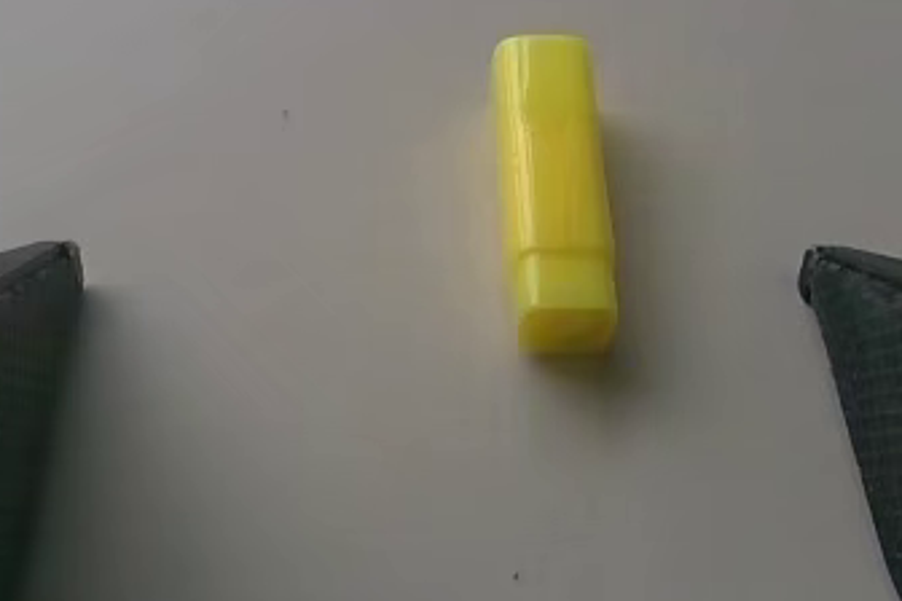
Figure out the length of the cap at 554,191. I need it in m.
about 0.031 m

